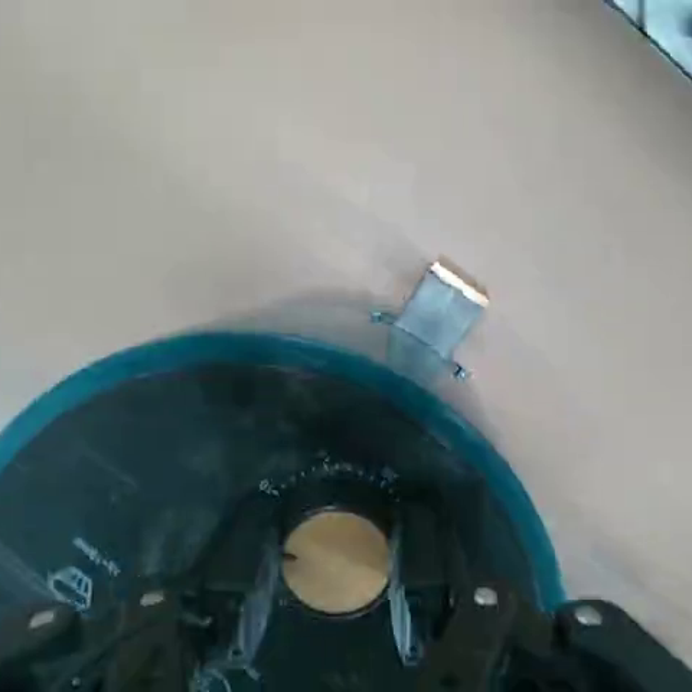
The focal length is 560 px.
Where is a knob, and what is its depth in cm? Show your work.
Position in the image: (335, 560)
Endpoints: (322, 612), (350, 512)
Apparent span = sqrt((350 - 322)^2 + (612 - 512)^2) = 104 px
Actual span: about 3.0 cm
Distance from the camera = focal length * actual span / apparent span = 560 * 3.0 / 104 = 16.2 cm
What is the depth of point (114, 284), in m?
0.433
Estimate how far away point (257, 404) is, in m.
0.169
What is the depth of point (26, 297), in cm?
43.6
